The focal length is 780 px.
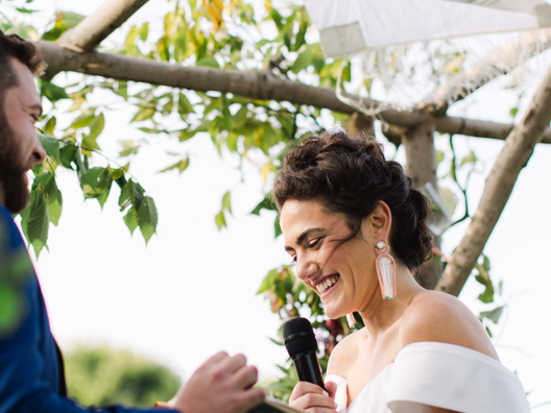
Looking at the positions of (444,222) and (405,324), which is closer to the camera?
(405,324)

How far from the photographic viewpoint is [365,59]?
3.85 meters

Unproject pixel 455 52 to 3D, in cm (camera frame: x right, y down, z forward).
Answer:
(93, -80, 416)

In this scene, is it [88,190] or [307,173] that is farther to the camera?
[88,190]

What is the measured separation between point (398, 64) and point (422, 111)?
1.31 ft

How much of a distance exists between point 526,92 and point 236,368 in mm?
3373

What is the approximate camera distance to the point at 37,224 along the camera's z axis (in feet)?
8.59

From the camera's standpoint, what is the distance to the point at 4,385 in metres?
1.09

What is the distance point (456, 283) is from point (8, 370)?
282 cm

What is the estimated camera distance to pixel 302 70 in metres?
4.04

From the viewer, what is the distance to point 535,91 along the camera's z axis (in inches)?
145

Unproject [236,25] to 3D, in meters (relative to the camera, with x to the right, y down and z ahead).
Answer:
(-0.23, -1.03, 4.49)

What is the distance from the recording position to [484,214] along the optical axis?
147 inches

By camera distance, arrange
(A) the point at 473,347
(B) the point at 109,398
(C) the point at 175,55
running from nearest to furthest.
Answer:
1. (A) the point at 473,347
2. (C) the point at 175,55
3. (B) the point at 109,398

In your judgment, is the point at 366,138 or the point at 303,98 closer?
the point at 366,138

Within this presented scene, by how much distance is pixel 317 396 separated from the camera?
212 cm

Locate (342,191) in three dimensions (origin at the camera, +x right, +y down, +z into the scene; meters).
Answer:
(0.20, -0.04, 2.35)

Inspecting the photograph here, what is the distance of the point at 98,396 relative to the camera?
43.4 meters

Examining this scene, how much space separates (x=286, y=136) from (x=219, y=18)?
78 centimetres

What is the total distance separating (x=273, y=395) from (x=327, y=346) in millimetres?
369

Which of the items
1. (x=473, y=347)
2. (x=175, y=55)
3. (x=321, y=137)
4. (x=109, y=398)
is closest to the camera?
(x=473, y=347)

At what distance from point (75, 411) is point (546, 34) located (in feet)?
10.6

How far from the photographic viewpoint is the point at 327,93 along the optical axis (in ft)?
13.3
